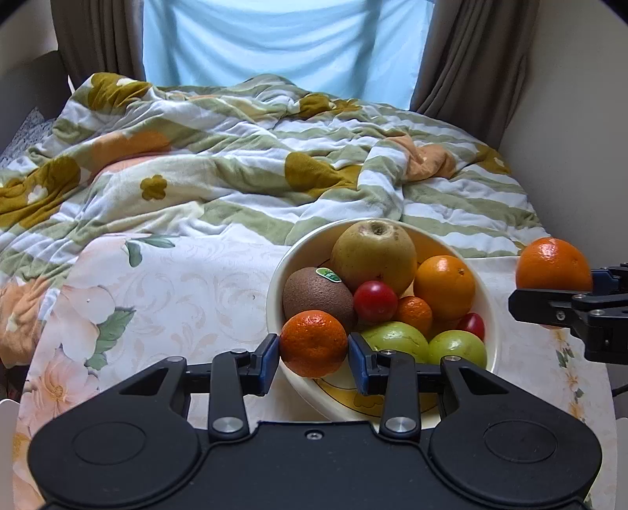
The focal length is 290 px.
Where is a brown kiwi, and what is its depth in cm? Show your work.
Pixel: (308, 289)
Edges: (284, 289), (352, 303)
Size in the image = √((352 - 284)² + (303 - 289)²) = 69 px
Physical size ≈ 5.2 cm
Distance = focal length × physical size / size in the image = 290 × 5.2 / 69 = 21.9 cm
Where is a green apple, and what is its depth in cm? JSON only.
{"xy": [393, 335], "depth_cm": 18.1}
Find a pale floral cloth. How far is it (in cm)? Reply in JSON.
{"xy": [138, 300], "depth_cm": 23.3}
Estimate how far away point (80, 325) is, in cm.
20.7
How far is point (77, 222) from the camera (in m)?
0.524
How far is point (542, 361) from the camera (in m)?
0.236
